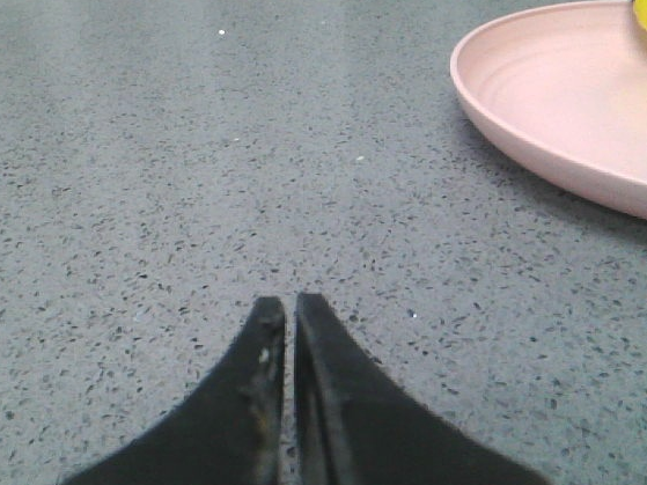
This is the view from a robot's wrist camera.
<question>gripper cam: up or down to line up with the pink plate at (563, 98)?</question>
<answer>It has to go up to point at the pink plate at (563, 98).</answer>
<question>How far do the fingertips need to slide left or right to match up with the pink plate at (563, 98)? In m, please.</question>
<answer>Estimate: 0.139m right.</answer>
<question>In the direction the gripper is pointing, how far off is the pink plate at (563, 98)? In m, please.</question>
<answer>It's 0.182m.</answer>
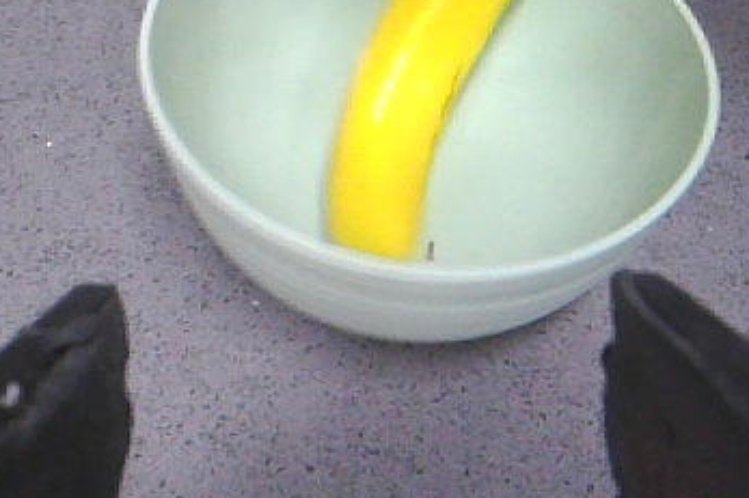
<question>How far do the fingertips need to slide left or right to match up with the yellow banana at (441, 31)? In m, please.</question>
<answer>Estimate: 0.031m right.</answer>
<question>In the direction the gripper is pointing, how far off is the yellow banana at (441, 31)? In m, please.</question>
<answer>It's 0.262m.</answer>
